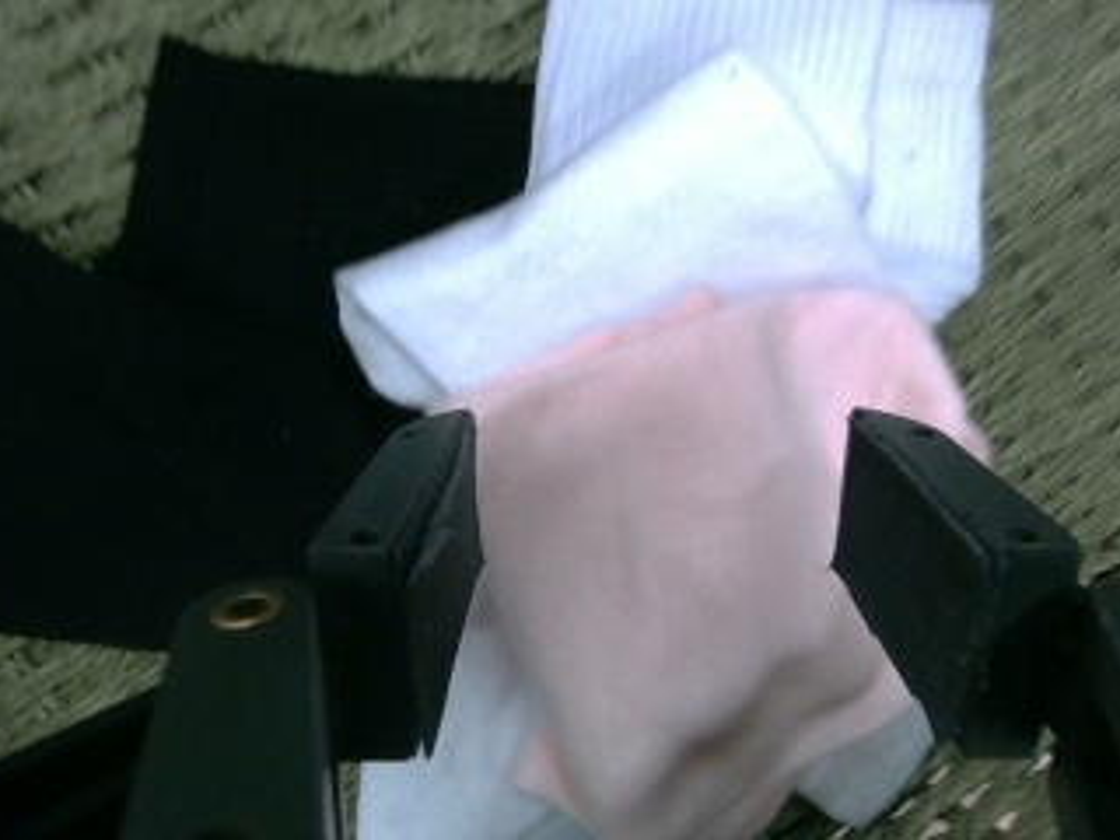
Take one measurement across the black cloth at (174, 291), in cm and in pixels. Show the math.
Real size: about 11.7 cm
Opposite edges: (138, 647), (199, 55)
Size in the image = sqrt((199 - 138)^2 + (647 - 55)^2) = 595 px
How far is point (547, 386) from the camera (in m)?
0.131
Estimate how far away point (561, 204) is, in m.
0.133
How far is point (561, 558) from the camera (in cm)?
12.4
